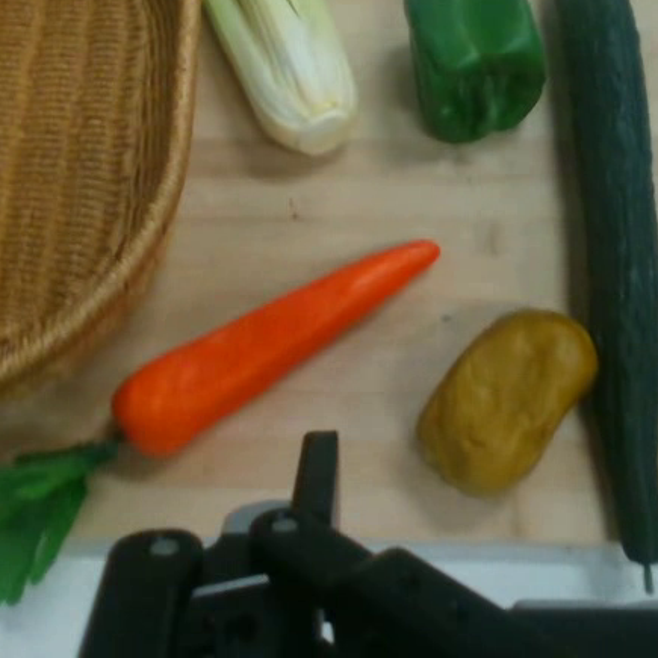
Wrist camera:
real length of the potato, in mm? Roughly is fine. close to 89 millimetres
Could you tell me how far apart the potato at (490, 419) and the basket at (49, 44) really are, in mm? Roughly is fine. About 338 millimetres apart.
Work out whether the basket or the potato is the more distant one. The basket is more distant.
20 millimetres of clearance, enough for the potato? Nope
